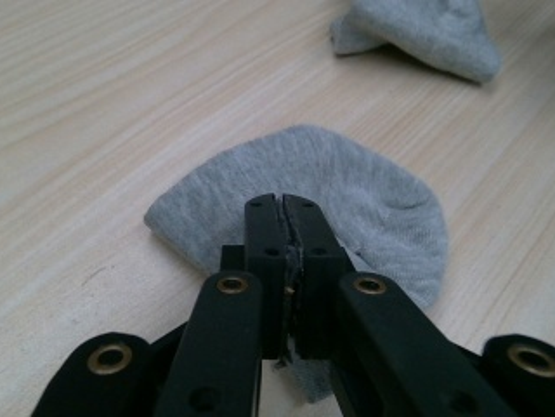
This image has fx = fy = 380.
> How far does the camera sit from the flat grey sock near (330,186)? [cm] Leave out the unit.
12.4
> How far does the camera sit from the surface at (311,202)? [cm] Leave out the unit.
9.6
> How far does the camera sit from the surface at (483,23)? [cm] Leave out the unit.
19.5
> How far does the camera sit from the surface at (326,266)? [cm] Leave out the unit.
7.6
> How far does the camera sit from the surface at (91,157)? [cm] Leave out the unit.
14.7
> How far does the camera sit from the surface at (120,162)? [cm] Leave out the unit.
14.8
